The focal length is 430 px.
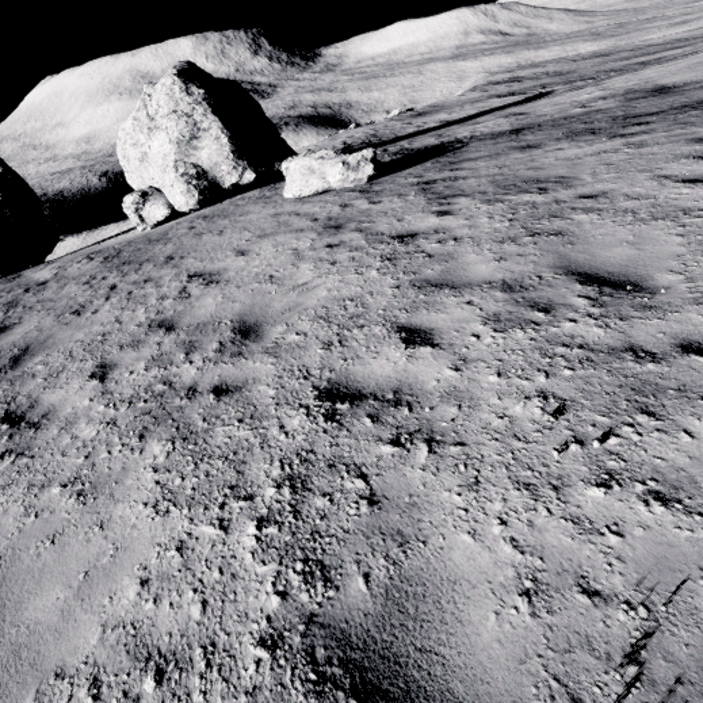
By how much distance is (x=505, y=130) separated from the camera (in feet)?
49.2

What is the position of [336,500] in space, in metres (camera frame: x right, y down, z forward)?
(-0.09, 0.97, 2.81)

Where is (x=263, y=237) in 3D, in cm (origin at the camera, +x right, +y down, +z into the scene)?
(-194, -252, 977)

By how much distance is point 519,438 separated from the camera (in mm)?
2823

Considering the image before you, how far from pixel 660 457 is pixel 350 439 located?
1.98 m

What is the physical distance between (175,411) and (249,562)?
2185 millimetres

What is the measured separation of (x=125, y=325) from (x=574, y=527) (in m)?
6.91

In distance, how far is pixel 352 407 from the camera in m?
3.61

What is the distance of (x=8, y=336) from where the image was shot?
8.20m

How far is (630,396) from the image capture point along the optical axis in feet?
9.38

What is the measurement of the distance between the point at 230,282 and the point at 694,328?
6.43 m

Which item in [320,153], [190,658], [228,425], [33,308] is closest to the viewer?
[190,658]

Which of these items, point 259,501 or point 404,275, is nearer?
point 259,501

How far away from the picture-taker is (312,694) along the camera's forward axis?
1920mm

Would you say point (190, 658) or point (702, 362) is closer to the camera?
point (190, 658)

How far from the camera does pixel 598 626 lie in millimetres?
1832

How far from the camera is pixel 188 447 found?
3.76 m

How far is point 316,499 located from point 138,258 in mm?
10631

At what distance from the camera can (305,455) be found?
3262mm

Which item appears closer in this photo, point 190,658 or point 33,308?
point 190,658

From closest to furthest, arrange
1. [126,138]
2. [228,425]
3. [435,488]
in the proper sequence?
[435,488] → [228,425] → [126,138]

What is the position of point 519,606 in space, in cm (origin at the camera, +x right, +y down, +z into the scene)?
(79, 120, 199)

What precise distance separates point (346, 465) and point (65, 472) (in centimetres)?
268
